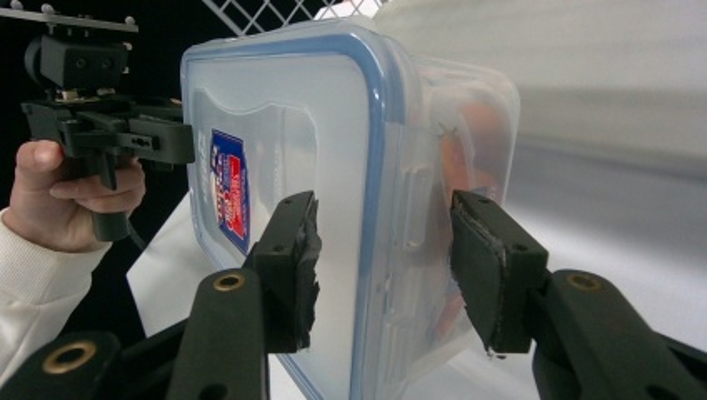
Input: camera to the point at 77,184 distance pls
Tell me briefly.
Output: I'd say 25.9 centimetres.
Input: Does the point at 627,149 appear closer to the camera than the point at 329,152 in this picture?
Output: no
Input: Identify the one closer to the camera: the point at 394,195 or the point at 432,25. Tell me briefly.
Output: The point at 394,195, I think.
Input: which is deeper the point at 639,367 or the point at 361,265
Tell me briefly.
Output: The point at 361,265 lies farther out.
Input: Based on this photo, what's the distance between the point at 329,152 and the point at 361,265? Tell me briefly.
Output: They're about 3.1 centimetres apart.
Input: Measure the point at 77,184 to the point at 627,149, straight line. Tell me briefly.
Output: Best guess: 34.2 centimetres.
